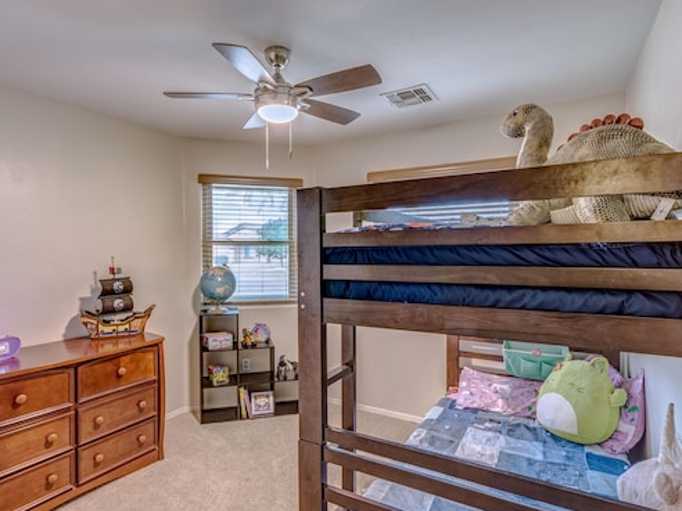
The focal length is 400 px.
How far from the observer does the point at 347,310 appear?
130 centimetres

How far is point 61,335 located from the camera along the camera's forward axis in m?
2.70

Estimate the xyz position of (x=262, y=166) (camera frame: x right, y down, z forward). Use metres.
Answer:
(-0.77, -0.86, 3.82)

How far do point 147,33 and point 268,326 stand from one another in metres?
2.62

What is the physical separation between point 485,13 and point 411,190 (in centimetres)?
120

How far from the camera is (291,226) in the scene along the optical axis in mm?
3941

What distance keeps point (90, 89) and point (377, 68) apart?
1.84 meters

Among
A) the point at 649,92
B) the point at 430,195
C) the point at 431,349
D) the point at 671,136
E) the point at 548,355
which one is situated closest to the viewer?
the point at 430,195

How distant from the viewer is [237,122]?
10.4 ft

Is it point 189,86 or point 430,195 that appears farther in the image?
point 189,86

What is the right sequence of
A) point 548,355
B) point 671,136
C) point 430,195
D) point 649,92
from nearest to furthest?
point 430,195, point 671,136, point 649,92, point 548,355

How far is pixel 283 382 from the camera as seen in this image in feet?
12.5

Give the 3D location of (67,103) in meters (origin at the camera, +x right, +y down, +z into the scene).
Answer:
(-1.95, -1.08, 2.70)

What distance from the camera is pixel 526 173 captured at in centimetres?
103

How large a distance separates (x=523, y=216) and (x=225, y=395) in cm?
323

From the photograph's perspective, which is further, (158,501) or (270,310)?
(270,310)

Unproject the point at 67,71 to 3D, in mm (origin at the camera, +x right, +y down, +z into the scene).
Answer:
(-1606, -1078, 2218)

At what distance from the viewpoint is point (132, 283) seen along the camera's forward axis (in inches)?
122

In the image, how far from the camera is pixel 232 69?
2254mm

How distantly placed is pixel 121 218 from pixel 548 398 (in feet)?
10.6

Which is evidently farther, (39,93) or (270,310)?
(270,310)

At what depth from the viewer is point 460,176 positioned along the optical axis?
110 cm

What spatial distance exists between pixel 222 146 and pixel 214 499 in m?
2.87
